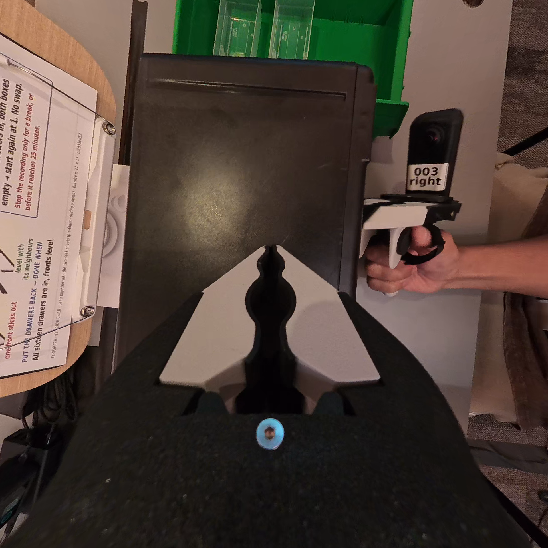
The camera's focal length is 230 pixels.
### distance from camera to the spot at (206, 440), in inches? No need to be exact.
About 2 inches

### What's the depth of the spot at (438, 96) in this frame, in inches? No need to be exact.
About 14 inches

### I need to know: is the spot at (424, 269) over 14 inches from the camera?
No

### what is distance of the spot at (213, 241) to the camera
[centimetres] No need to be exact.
About 15 centimetres

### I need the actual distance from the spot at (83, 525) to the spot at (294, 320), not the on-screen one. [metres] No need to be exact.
About 0.06 metres

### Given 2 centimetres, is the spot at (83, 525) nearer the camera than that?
No

